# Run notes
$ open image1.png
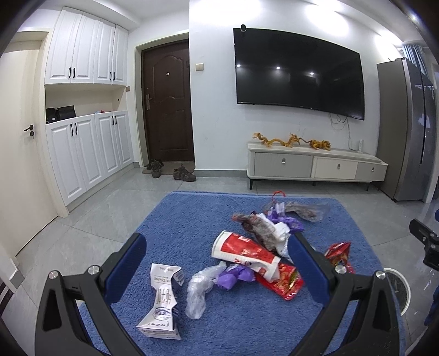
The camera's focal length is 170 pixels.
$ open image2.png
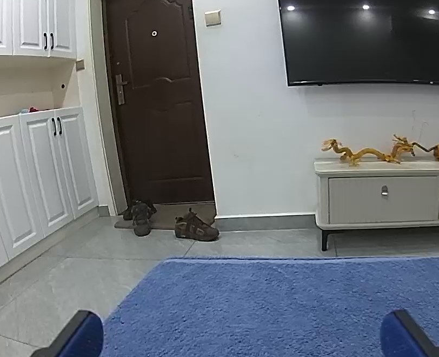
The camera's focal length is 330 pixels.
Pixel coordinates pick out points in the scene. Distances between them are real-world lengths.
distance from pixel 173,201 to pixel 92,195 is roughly 27.8 inches
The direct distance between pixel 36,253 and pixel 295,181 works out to 69.0 inches.
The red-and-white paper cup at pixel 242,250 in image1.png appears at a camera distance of 10.7 inches.
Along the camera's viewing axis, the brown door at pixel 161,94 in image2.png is 103.8 inches out.
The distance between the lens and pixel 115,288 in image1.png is 2.4 inches.
